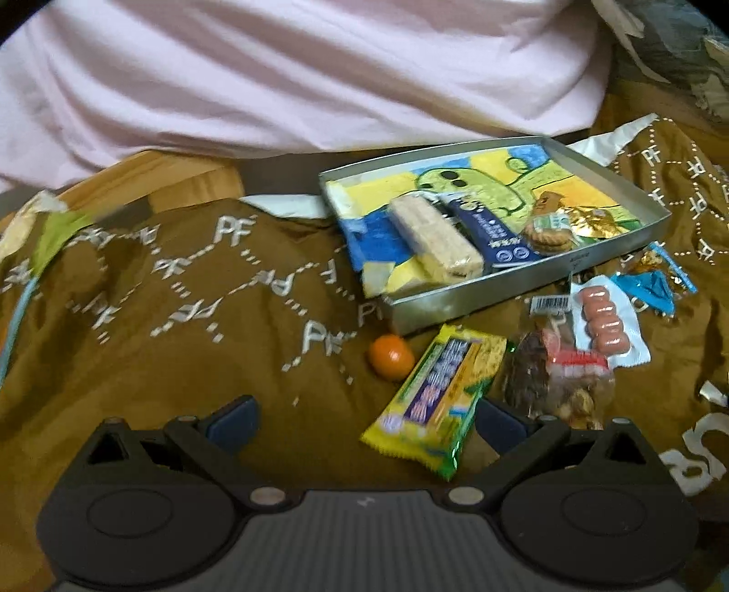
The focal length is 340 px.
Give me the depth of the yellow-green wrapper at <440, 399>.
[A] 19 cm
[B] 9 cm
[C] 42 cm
A

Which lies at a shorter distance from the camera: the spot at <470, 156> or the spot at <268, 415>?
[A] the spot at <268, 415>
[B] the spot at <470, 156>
A

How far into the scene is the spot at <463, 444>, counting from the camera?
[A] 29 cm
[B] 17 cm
B

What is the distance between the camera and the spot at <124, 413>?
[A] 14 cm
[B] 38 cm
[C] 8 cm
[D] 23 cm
A

